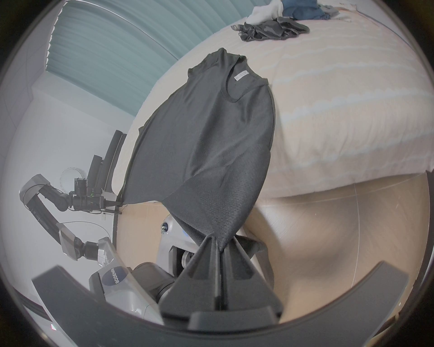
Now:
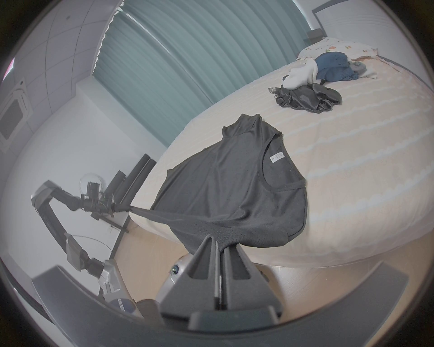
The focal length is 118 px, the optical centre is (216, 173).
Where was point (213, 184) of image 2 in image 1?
[180, 119]
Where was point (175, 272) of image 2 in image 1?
[166, 229]
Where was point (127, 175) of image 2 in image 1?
[103, 158]
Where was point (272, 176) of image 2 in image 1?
[237, 90]
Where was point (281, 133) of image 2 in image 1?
[244, 56]
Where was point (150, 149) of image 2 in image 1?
[120, 124]
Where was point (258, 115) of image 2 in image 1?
[222, 48]
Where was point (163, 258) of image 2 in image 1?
[158, 225]
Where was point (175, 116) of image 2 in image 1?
[139, 82]
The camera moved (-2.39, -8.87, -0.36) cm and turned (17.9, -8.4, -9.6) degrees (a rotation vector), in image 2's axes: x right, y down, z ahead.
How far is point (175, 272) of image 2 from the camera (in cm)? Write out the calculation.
In image 1: (166, 229)
Lens distortion: too large to triangulate
Depth ≈ 39.2 cm
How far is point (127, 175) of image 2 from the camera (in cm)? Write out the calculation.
In image 1: (103, 158)
Lens distortion: too large to triangulate
Depth ≈ 201.6 cm
